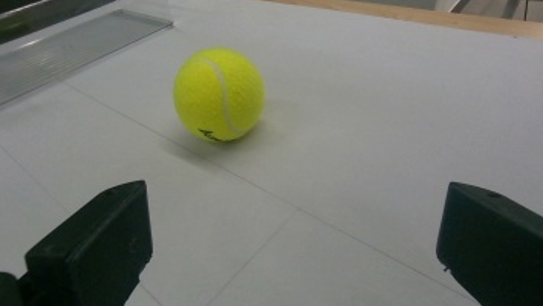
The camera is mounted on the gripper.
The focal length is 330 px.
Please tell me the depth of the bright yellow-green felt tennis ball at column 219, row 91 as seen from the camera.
I'd estimate 0.214 m.
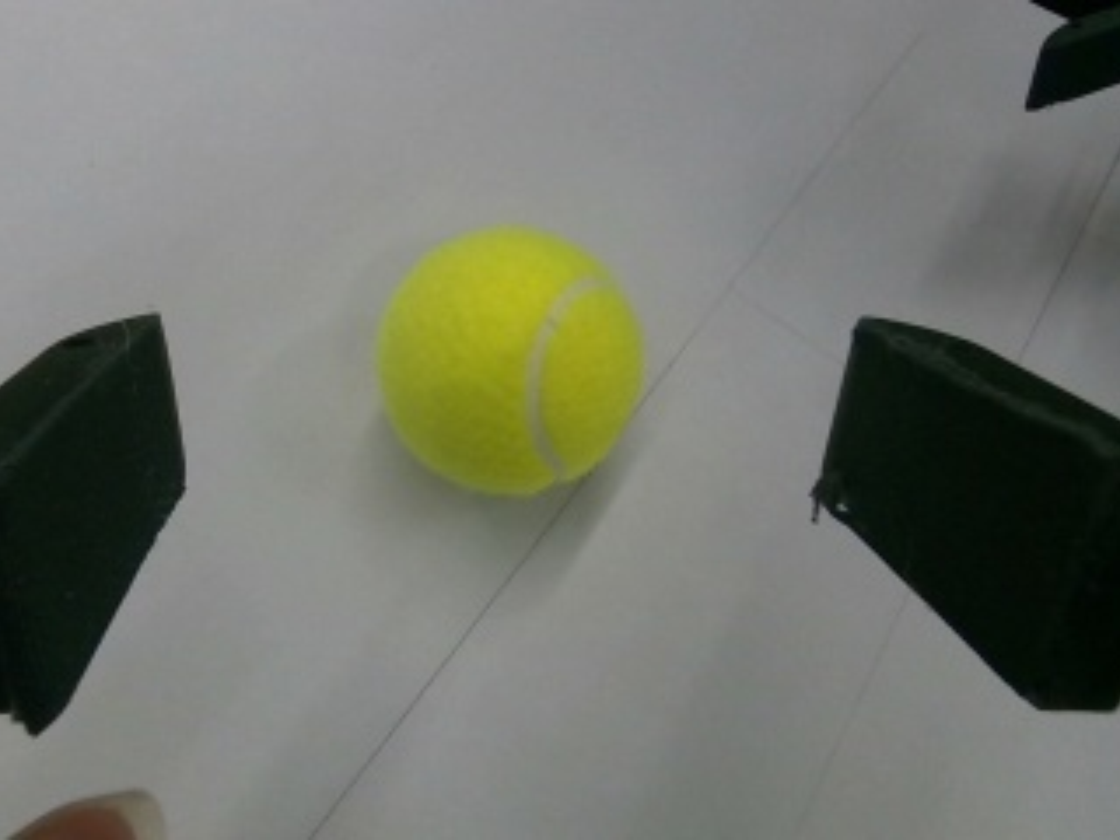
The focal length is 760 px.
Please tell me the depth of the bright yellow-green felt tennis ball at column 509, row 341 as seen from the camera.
I'd estimate 0.164 m.
